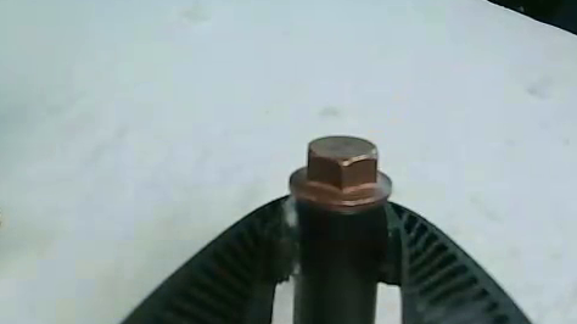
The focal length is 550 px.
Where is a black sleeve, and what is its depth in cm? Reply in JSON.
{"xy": [340, 281], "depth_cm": 12.0}
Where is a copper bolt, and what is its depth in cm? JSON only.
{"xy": [342, 167], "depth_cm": 11.5}
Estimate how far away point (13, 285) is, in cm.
21.5
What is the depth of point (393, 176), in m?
0.284
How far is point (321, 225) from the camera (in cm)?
11.6
